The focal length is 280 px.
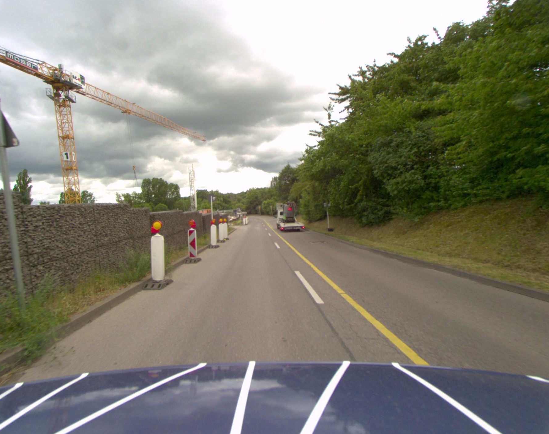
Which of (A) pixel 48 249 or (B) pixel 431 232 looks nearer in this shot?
(A) pixel 48 249

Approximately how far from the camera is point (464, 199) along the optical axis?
11.8m

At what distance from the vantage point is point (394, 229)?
15.0m

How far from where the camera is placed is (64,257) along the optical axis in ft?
16.9

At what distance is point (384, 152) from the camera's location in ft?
52.0

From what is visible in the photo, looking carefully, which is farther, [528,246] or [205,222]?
[205,222]

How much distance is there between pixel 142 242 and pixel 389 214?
43.2 ft

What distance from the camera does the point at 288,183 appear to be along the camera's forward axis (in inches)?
2181

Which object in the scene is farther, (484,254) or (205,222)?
(205,222)

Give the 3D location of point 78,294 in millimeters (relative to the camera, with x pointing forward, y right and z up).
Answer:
(4849, -3639, -1426)

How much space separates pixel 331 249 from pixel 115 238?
32.1 feet

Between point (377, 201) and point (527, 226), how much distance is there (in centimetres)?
810

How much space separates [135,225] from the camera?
8.78 meters

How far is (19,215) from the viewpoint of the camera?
4163mm

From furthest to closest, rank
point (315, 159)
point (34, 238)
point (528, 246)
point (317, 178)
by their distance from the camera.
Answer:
point (315, 159) > point (317, 178) > point (528, 246) > point (34, 238)

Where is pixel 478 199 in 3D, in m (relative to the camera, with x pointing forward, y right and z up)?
(11.34, 7.72, 0.65)

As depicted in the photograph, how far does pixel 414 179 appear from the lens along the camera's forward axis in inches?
510

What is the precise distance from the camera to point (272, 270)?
8687mm

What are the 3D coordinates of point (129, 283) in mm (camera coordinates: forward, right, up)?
(6186, -3389, -1539)

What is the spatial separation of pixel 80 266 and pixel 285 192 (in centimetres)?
5063

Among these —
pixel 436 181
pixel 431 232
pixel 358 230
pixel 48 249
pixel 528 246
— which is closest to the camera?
pixel 48 249

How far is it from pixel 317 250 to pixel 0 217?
11.4 m

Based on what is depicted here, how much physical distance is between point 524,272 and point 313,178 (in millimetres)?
14000
